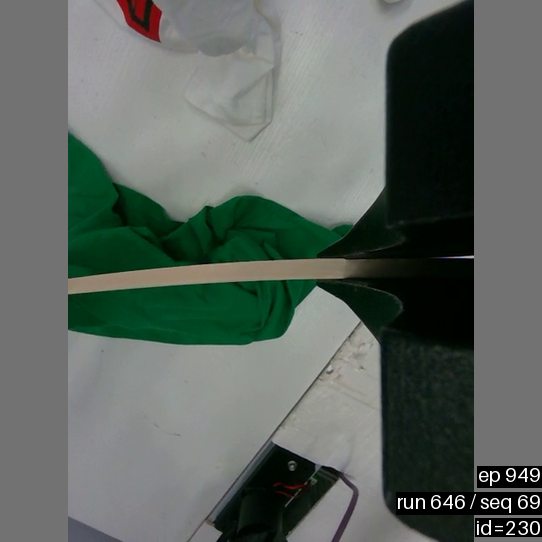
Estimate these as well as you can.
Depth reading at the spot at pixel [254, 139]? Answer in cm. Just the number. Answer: 36.8
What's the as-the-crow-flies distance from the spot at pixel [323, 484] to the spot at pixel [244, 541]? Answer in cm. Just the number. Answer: 14.4
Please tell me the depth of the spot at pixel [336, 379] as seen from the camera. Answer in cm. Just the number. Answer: 44.5
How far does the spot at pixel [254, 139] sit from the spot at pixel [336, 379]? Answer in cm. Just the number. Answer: 32.1
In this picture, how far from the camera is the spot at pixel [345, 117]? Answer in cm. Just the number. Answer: 35.7
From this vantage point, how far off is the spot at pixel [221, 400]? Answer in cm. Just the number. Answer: 47.2
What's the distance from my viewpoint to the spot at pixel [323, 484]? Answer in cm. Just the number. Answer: 50.2
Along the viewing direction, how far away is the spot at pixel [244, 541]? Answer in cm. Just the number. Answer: 41.2
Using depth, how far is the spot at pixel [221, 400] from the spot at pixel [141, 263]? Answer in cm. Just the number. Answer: 23.9
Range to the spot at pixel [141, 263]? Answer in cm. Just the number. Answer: 34.8
